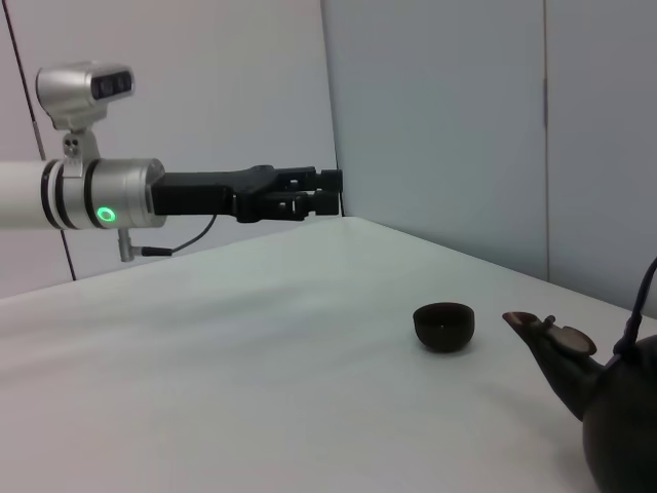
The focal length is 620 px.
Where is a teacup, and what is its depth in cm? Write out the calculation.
Pixel: (443, 326)
Edges: (415, 330), (474, 325)
Span in pixels = √((474 − 415)² + (330 − 325)²) = 59 px
True span ≈ 4.9 cm
Distance = focal length × true span / span in pixels = 620 × 4.9 / 59 = 51.5 cm
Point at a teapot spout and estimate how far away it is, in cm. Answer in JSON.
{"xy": [547, 341], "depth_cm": 34.0}
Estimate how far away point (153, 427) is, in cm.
45.8
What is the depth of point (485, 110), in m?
0.684
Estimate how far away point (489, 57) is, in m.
0.658
